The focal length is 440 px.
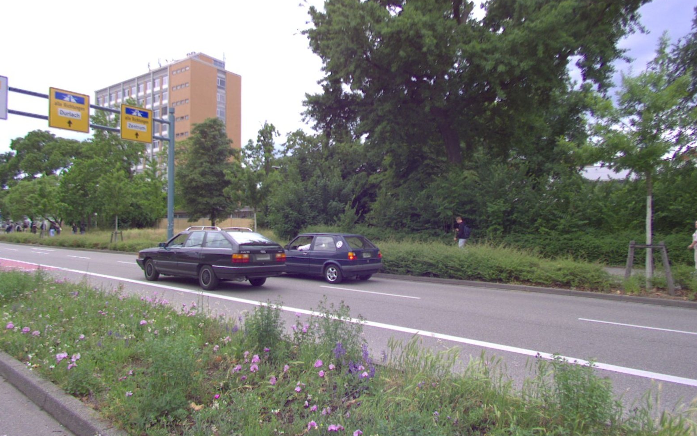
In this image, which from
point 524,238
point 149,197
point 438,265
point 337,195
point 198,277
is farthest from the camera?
point 149,197

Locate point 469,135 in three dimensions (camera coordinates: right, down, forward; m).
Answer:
(6.86, -4.57, 25.78)

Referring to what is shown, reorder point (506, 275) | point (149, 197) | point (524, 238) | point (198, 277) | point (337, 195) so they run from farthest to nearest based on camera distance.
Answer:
point (149, 197) > point (337, 195) > point (524, 238) > point (506, 275) > point (198, 277)

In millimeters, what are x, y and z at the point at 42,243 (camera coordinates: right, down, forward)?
(-24638, 2016, 34265)

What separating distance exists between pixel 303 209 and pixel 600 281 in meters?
21.2

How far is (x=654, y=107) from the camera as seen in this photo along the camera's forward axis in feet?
34.1

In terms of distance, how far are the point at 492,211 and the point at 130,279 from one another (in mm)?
13802

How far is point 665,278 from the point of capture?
10667 mm

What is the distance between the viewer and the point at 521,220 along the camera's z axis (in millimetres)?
18326

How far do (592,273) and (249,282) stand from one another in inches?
314

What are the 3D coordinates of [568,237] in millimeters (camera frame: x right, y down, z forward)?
(8111, 716, 17062)

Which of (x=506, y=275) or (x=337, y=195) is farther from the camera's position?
(x=337, y=195)

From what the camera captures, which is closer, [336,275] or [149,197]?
[336,275]

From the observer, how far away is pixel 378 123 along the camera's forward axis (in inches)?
864

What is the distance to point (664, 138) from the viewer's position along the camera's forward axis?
379 inches

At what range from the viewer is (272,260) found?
9.15m

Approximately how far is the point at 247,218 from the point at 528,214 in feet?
111

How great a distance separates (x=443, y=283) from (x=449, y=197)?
33.6ft

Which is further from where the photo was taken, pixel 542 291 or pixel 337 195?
pixel 337 195

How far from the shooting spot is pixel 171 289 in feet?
33.9

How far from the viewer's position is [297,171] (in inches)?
1220

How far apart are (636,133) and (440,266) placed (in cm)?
562

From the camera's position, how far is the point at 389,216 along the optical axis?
2208 centimetres
